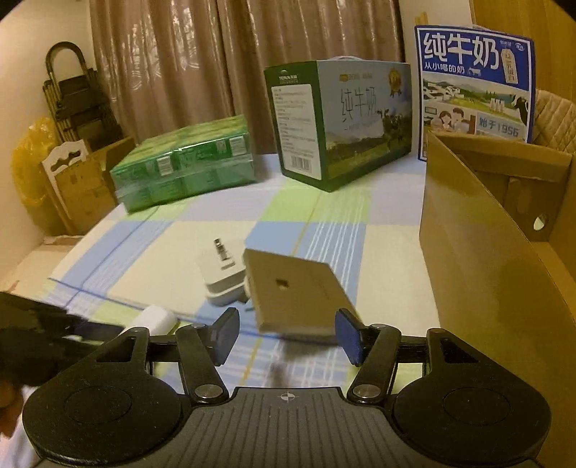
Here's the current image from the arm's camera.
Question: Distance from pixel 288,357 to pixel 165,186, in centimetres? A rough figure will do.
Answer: 38

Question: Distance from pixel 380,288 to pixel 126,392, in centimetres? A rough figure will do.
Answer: 23

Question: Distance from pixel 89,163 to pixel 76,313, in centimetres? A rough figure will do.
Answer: 93

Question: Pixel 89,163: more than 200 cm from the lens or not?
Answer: No

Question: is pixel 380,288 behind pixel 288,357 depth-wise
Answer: Yes

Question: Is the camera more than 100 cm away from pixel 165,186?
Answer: No

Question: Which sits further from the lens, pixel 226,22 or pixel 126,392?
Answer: pixel 226,22

